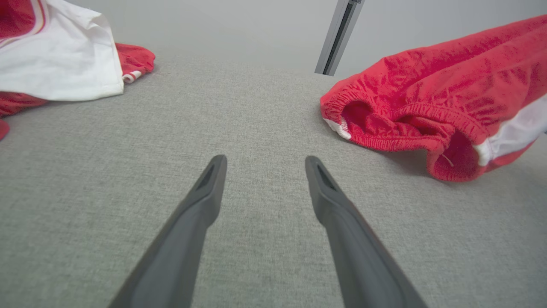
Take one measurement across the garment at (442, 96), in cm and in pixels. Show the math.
True size ≈ 14.7 cm
Edges: (429, 46), (464, 181)
Size in pixels = √((464 − 429)² + (181 − 46)²) = 139 px
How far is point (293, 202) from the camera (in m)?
0.16
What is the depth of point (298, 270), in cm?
12.6
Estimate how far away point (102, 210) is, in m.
0.13
